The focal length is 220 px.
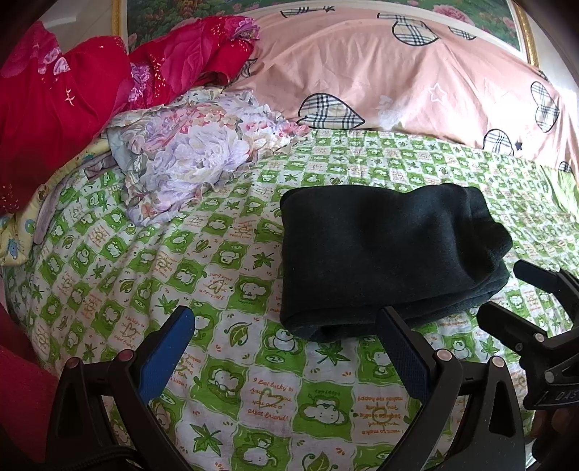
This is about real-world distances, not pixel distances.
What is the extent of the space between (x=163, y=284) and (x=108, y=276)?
4.12 inches

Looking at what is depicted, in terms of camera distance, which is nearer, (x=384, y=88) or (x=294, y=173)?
(x=294, y=173)

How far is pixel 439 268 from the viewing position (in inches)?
5.75

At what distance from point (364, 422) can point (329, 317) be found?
8.2 cm

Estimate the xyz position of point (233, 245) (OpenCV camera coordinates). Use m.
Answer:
(-0.063, 0.003, 0.271)

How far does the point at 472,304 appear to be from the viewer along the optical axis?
0.157 metres

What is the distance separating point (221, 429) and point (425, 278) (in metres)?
0.185

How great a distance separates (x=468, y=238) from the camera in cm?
16.7

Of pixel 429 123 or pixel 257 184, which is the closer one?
pixel 257 184

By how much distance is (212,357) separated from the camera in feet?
0.524

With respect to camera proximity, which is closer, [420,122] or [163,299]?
[163,299]

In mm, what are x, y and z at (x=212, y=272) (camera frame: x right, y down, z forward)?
(-80, 31, 237)

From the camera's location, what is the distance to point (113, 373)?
0.164 ft

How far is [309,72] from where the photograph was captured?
45.3 centimetres

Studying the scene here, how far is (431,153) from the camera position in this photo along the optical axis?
0.414 metres

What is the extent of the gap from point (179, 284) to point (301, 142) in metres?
0.440

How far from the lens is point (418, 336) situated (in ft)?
0.253
